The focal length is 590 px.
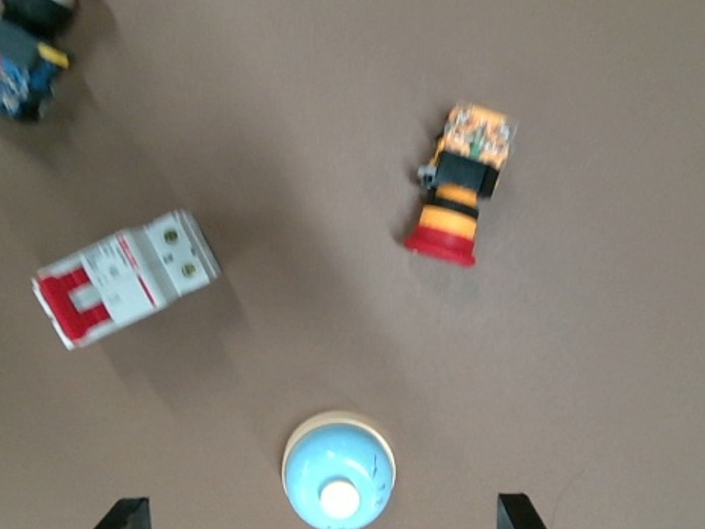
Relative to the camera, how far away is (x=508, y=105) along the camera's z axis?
31.6 cm

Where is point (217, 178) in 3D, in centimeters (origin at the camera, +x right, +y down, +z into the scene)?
(-7.1, -4.5, 31.4)

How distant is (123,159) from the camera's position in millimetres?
310

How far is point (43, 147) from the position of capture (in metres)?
0.308

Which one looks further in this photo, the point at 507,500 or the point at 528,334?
the point at 528,334

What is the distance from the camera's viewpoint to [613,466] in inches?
13.45

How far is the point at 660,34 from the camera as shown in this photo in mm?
315

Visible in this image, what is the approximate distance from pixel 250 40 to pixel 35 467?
10.39 inches

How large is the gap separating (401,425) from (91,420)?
175 mm

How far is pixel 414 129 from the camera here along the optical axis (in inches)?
12.39

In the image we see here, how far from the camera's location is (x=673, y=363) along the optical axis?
33.6 centimetres

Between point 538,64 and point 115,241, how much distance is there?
23.1 cm

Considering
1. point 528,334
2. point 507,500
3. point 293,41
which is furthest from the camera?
point 528,334

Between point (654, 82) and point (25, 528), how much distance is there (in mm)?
433

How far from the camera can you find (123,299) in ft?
0.837

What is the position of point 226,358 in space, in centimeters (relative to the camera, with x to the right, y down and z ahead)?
(-7.0, 5.3, 32.6)

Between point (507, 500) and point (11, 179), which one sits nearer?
point (507, 500)

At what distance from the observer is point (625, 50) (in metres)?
0.315

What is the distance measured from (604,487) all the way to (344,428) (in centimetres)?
16.5

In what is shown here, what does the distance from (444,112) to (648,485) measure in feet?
0.828

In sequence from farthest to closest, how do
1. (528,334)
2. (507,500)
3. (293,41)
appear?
(528,334) > (293,41) > (507,500)

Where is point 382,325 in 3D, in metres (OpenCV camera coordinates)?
(0.017, 0.034, 0.327)

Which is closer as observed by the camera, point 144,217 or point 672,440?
point 144,217
